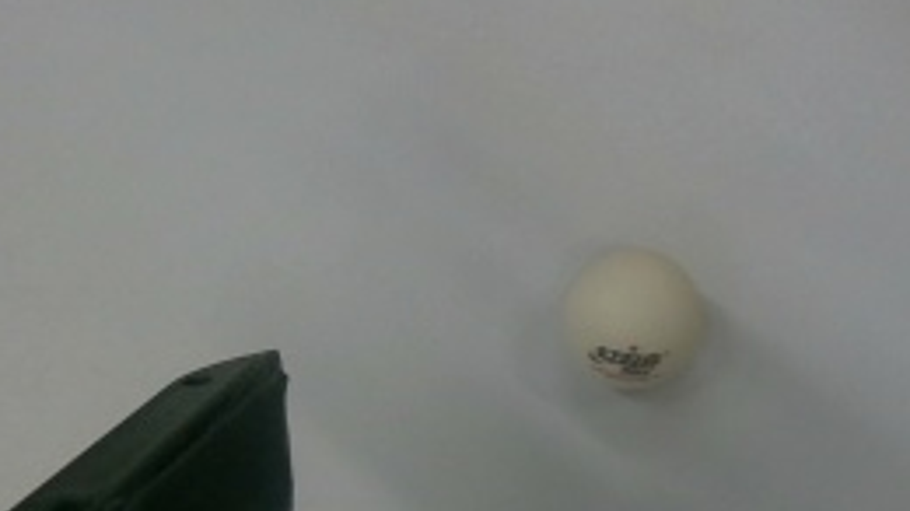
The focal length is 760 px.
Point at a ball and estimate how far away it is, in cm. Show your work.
Location: (635, 316)
Endpoints: (572, 288), (698, 350)
Size in the image = √((698 − 572)² + (350 − 288)²) = 140 px
Real size ≈ 3.8 cm
Depth = focal length × real size / size in the image = 760 × 3.8 / 140 = 20.6 cm
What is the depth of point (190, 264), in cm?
24.5
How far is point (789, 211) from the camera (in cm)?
25.6
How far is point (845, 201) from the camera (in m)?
0.258
